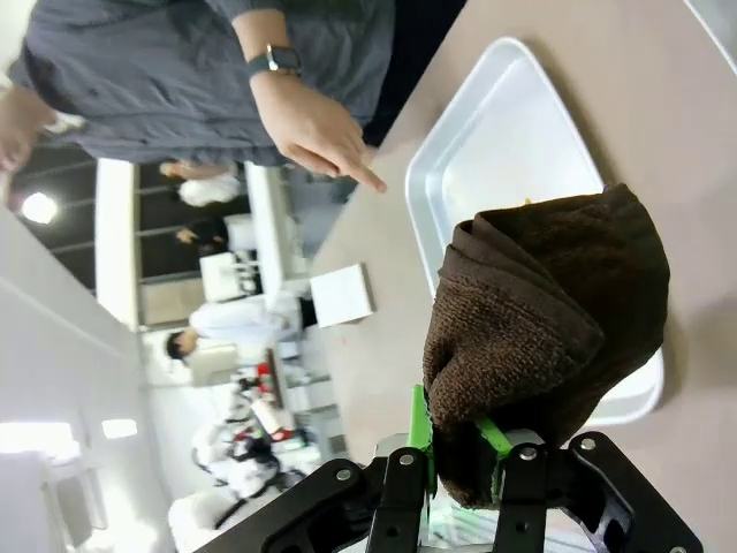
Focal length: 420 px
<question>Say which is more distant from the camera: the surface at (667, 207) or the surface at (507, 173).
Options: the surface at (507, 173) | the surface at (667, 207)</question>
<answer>the surface at (507, 173)</answer>
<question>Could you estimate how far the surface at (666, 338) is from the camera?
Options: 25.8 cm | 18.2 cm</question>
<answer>25.8 cm</answer>
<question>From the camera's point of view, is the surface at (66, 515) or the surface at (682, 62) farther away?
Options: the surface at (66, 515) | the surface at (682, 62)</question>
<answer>the surface at (66, 515)</answer>
